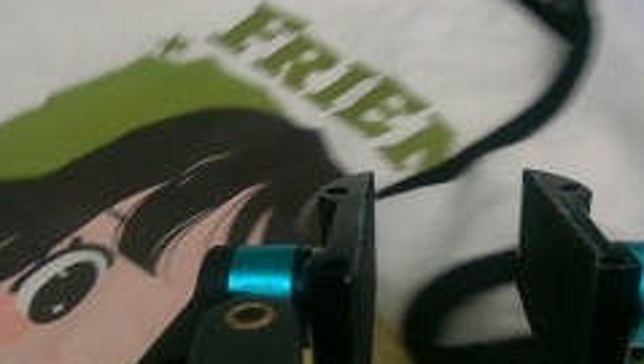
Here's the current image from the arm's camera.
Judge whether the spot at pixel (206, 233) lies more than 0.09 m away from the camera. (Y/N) Y
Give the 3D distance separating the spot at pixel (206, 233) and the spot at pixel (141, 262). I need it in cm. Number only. 1.7
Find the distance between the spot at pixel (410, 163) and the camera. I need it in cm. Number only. 17.0
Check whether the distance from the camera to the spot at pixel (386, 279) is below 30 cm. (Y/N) Y
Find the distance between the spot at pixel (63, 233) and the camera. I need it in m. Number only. 0.159
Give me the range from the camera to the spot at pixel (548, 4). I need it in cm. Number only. 22.7
